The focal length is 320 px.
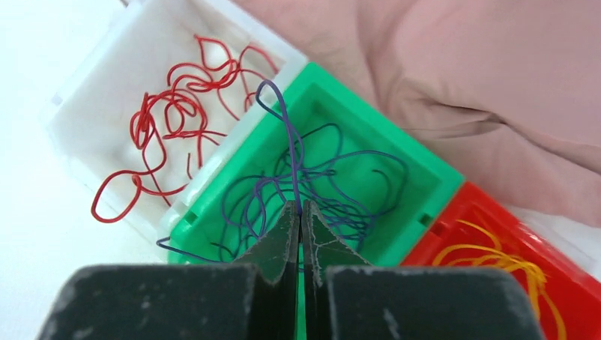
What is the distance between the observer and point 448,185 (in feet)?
0.634

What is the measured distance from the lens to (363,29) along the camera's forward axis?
265 millimetres

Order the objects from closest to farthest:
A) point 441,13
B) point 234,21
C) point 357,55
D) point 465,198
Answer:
1. point 465,198
2. point 234,21
3. point 357,55
4. point 441,13

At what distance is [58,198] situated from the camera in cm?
29.1

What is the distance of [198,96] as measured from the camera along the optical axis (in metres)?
0.280

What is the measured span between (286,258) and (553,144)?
24.9 cm

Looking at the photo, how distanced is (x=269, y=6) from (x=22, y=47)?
24.4 cm

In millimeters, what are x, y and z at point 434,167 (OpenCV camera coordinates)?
(81, -2, 195)

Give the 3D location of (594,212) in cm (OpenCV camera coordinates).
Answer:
(22.0, 3.2, 23.7)

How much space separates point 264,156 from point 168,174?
4.09 inches

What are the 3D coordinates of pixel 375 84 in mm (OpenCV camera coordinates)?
(61, -69, 259)

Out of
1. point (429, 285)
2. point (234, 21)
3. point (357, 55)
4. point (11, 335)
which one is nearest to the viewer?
point (429, 285)

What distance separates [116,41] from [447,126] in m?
0.243

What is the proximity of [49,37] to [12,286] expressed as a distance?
0.228m

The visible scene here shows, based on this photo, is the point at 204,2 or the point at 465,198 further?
the point at 204,2

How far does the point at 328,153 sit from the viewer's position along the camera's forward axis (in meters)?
0.269

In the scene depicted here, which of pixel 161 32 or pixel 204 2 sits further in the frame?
pixel 161 32

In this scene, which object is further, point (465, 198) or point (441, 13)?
point (441, 13)

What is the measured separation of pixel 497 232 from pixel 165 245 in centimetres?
21.1

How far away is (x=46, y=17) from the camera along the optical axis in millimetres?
303

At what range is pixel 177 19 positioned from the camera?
0.247 metres

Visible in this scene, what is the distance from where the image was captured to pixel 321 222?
111 millimetres

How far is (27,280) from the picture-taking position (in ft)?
0.947
